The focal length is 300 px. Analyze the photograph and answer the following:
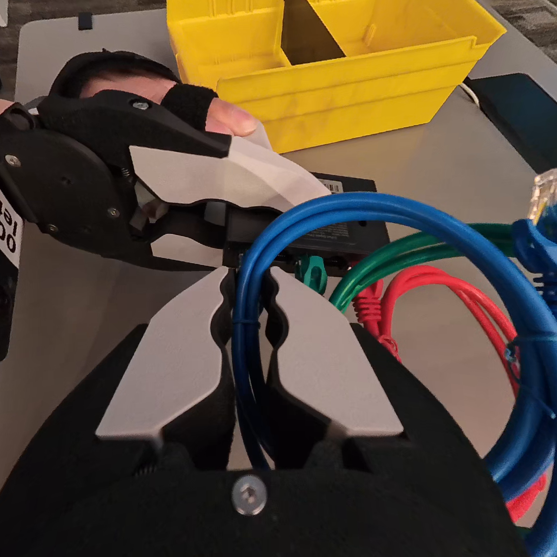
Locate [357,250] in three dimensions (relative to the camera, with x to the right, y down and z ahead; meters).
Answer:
(0.037, -0.013, 0.150)

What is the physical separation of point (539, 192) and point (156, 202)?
0.560ft

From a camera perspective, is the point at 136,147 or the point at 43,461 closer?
the point at 43,461

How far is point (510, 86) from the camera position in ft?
1.50

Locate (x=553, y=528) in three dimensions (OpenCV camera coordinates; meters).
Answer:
(0.074, 0.068, 0.087)

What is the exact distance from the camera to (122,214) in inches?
5.60

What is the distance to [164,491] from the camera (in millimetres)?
48

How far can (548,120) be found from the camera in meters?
0.43

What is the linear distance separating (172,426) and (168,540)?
0.02 metres

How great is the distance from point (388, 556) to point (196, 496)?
0.03m

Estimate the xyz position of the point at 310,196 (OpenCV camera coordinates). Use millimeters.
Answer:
(13, -38, 142)

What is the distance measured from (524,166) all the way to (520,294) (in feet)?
1.25

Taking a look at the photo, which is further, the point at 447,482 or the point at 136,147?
the point at 136,147

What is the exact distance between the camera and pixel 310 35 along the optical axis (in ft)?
1.16

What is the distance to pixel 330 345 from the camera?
0.287ft

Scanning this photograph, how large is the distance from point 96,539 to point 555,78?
0.69 meters

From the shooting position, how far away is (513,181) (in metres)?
0.37

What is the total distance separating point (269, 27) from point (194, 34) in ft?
0.33

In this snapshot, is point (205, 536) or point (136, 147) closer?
point (205, 536)

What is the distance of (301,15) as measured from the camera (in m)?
0.36

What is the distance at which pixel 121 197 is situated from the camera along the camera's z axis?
0.454ft
